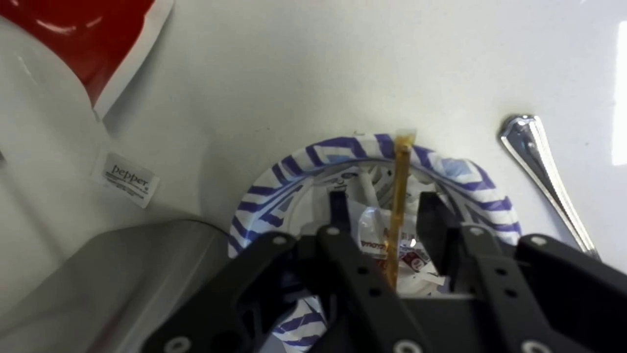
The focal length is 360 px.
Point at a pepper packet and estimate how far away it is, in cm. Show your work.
Pixel: (128, 179)
Endpoints: (96, 163), (153, 193)
Apparent span = √((153 - 96)² + (193 - 163)²) = 64 px
Real span ≈ 3.7 cm
Distance from the camera = focal length × real span / apparent span = 360 × 3.7 / 64 = 20.8 cm
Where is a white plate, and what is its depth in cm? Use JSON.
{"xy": [301, 166], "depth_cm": 16.3}
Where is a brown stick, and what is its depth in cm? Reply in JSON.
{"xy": [399, 191], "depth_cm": 15.8}
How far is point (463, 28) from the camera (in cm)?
16.5
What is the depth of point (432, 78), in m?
0.176
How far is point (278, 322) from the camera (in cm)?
11.7
